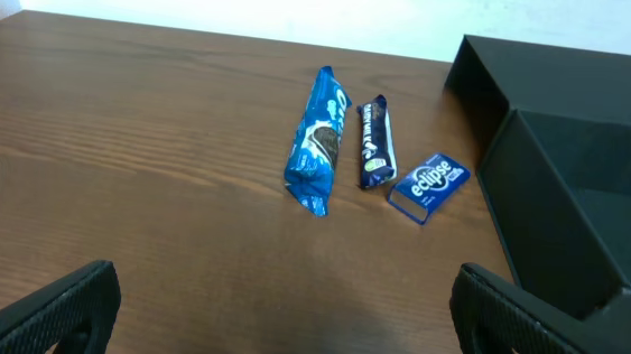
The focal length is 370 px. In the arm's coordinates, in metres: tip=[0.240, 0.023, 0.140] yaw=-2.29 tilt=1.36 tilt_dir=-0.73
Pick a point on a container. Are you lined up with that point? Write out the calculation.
Container: pixel (565, 193)
Where the gripper would land if lowered straight down: below the picture
Error right in the picture ≈ 0.194 m
Error up in the picture ≈ 0.119 m
Picture right, in the arm's axes = (cos(yaw), sin(yaw)) = (cos(-2.29), sin(-2.29)) = (-0.659, -0.752)
Picture up, in the arm's axes = (-sin(yaw), cos(yaw)) = (0.752, -0.659)
Move = error right × picture right + error up × picture up = 0.194 × (-0.659, -0.752) + 0.119 × (0.752, -0.659) = (-0.038, -0.224) m
Goal = tip + move = (0.240, 0.023) + (-0.038, -0.224) = (0.202, -0.201) m
Length of the move = √((-0.038)² + (-0.224)²) = 0.227 m
Lined up (within 0.02 m)? 0.227 ≥ 0.02, so no
